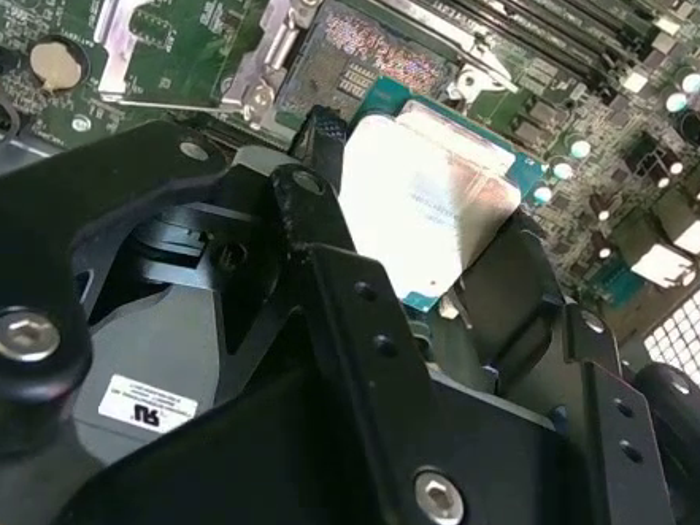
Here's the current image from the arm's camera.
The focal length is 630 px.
The spot at pixel (54, 8) lies at roughly twenty-four centimetres from the camera.
From where the picture was taken, the spot at pixel (129, 103) is about twenty-six centimetres away.
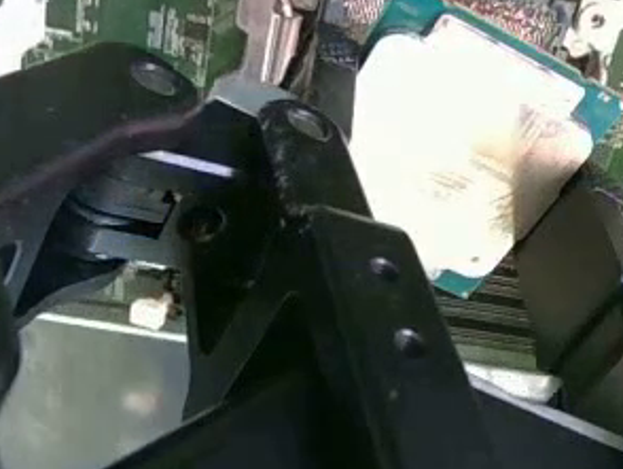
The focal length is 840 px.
The spot at pixel (475, 139) lies at roughly fourteen centimetres from the camera.
From where the picture was taken, the spot at pixel (450, 149) is about fourteen centimetres away.
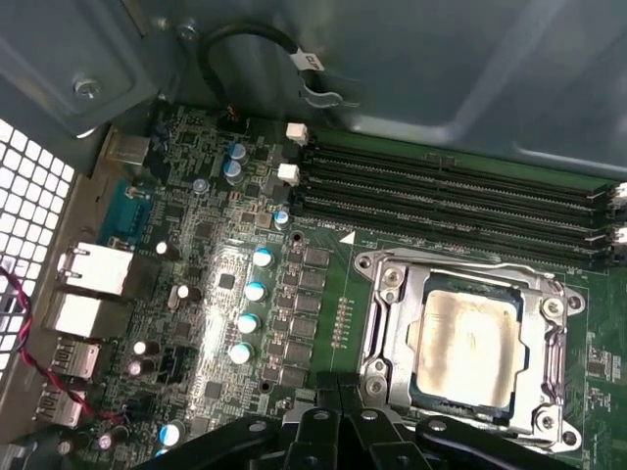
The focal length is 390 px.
The spot at pixel (233, 111) lies at roughly eighteen centimetres from the camera.
From where the picture was taken, the spot at pixel (31, 283) is about thirteen centimetres away.
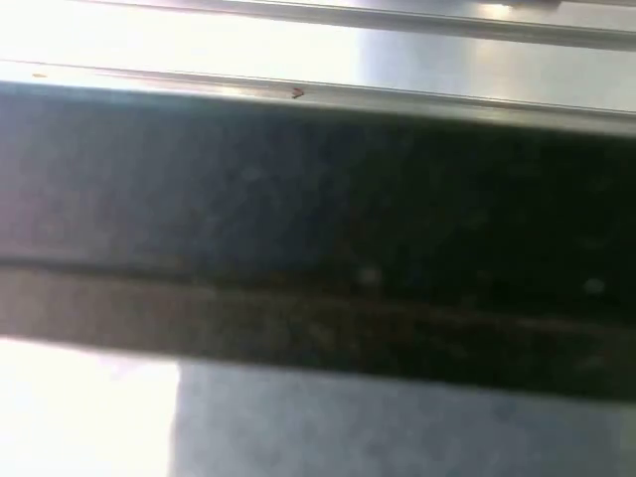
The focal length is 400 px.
The spot at pixel (210, 60) lies at roughly twenty centimetres from the camera.
From where the picture was taken, the spot at pixel (477, 47) is about nineteen centimetres away.
